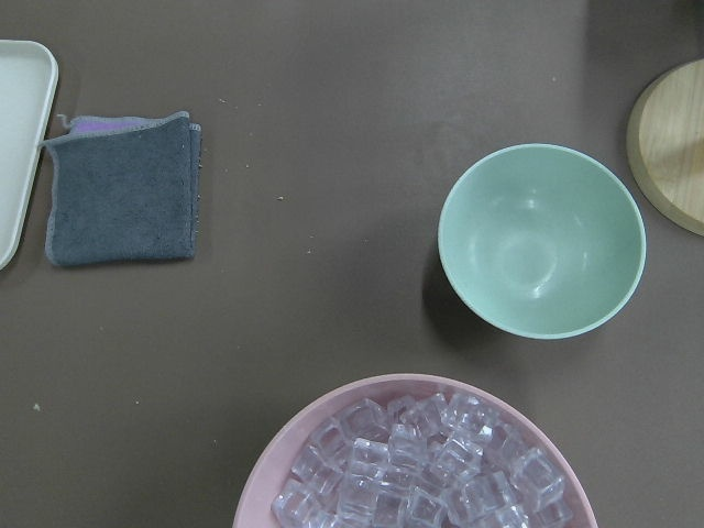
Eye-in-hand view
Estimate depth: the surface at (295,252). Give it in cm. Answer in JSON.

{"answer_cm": 41.3}

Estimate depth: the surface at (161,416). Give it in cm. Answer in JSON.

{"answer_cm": 39.5}

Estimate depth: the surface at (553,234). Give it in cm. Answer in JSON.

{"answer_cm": 38.5}

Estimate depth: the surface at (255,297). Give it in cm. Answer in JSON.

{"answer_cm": 40.8}

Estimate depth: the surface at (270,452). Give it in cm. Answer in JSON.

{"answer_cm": 29.5}

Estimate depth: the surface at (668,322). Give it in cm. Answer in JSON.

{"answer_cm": 37.6}

